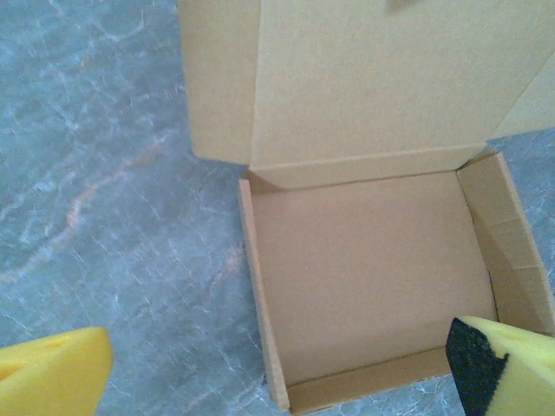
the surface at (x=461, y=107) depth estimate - 221 millimetres
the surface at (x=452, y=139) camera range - 250 millimetres
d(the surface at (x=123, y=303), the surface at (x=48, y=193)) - 92 millimetres
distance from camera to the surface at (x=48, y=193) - 232 millimetres
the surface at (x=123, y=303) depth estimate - 224 millimetres
